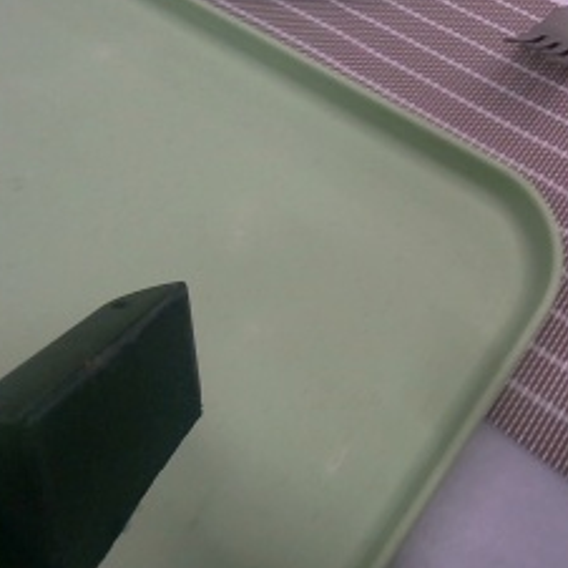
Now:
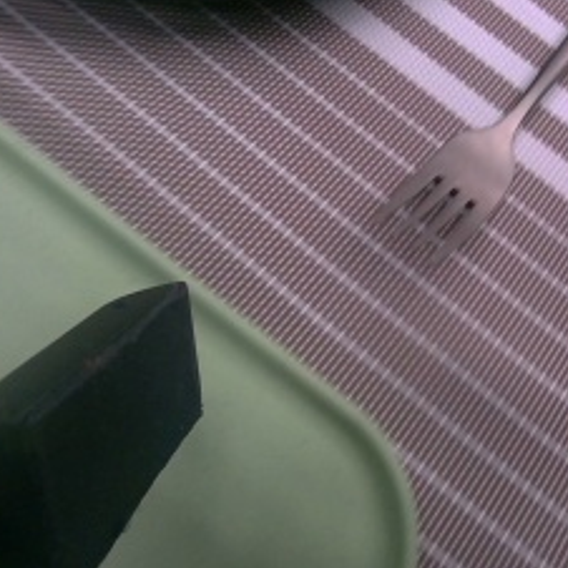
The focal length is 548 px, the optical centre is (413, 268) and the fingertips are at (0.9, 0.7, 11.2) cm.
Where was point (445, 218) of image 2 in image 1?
[547, 63]
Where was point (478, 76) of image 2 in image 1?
out of view
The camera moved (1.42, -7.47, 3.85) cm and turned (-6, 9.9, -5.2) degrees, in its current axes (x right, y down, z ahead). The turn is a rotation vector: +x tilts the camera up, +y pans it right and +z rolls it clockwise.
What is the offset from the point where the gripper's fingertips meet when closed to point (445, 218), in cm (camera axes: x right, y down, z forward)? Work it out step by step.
In image 1: (547, 63)
Lens distortion: small
With the camera's turn undone = (547, 63) rotated by (6, -9.9, 5.2) degrees = (474, 11)
Parallax in y = 11 - 218 = -207 px
Pixels from centre = 11 - 268 = -257 px
Depth = (focal length * move down - pixels from centre * move ahead) / parallax = (548 * (-7.47) - (-257) * 3.85) / (-207) = (-4093.56 - (-989.45)) / (-207) = -3104.11 / (-207) = 15.0 cm
Right of the camera = (x - centre x) * depth / focal length = (445 - 413) * 15.0 / 548 = 0.9 cm
Down from the camera = (y - centre y) * depth / focal length = (218 - 268) * 15.0 / 548 = -1.4 cm
Offset = (right, down, depth) - fingertips = (0.9, -1.4, 15.0) - (0.9, 0.7, 11.2) = (0.0, -2.1, 3.8) cm
Between the fingers? no
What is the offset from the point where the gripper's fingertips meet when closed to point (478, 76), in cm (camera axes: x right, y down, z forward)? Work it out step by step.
In image 1: out of view, so can't triangulate
Estimated depth ≈ 17.1 cm
Right of the camera = (x - centre x) * depth / focal length = (478 - 413) * 17.1 / 548 = 2.0 cm
Down from the camera = (y - centre y) * depth / focal length = (76 - 268) * 17.1 / 548 = -6.0 cm
Offset = (right, down, depth) - fingertips = (2.0, -6.0, 17.1) - (0.9, 0.7, 11.2) = (1.1, -6.7, 5.9) cm
Between the fingers? no
